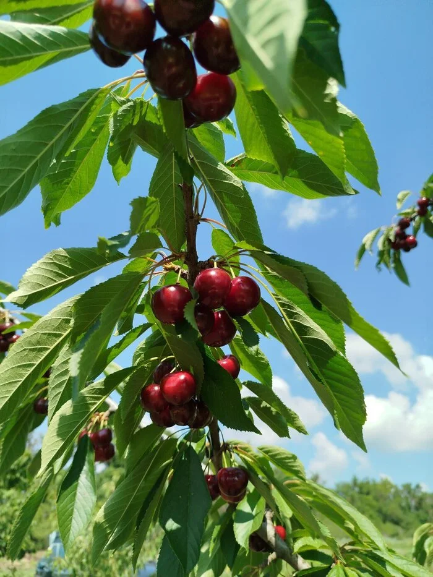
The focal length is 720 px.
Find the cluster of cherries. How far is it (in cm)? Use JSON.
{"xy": [208, 303], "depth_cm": 42.9}
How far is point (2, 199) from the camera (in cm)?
36.9
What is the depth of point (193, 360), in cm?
45.5
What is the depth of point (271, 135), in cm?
40.6
